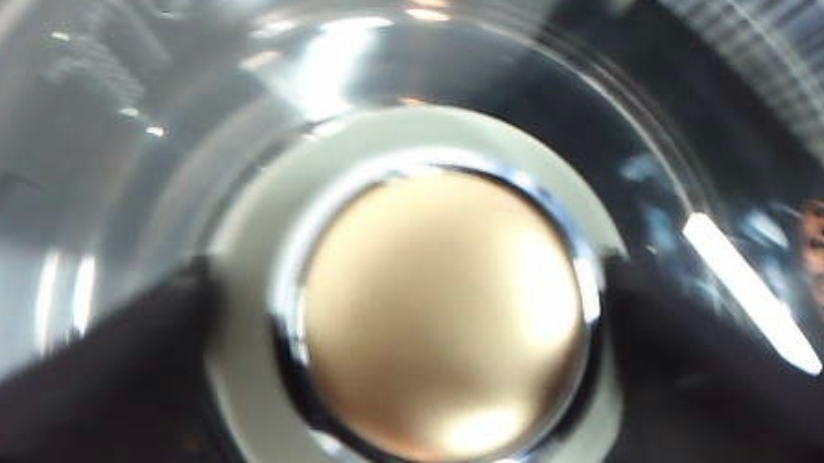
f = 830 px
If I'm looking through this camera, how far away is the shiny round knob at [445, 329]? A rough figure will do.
Depth: 5 inches.
